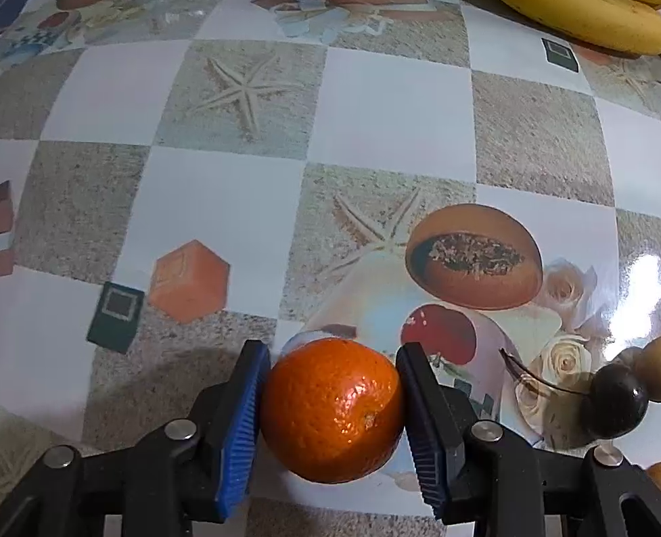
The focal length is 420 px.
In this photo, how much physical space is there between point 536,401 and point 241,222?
12.6 centimetres

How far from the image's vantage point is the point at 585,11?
0.532 ft

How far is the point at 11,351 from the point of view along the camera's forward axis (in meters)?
0.135

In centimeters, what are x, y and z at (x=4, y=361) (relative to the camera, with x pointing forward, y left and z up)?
(13.3, 13.8, -4.2)

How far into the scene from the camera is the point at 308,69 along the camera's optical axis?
17.0 cm

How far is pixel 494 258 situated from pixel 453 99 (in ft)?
0.240

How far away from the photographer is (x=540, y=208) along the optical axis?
0.493ft

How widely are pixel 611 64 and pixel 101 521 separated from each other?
29.2cm

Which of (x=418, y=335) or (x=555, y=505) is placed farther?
(x=418, y=335)

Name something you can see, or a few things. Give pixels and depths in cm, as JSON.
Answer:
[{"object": "orange", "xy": [333, 410], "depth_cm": 9.5}, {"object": "desk", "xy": [254, 145], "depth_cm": 15.9}]

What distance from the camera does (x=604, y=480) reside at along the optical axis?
2.38 inches

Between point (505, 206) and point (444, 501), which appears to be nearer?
point (444, 501)

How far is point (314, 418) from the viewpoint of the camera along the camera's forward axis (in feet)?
0.308

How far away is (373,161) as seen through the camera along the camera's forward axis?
157 millimetres

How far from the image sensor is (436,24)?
0.595 feet

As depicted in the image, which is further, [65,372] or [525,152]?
[525,152]

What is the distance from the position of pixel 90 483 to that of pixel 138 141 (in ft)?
0.462

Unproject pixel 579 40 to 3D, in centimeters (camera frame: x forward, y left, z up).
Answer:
(18.4, -14.7, 13.1)
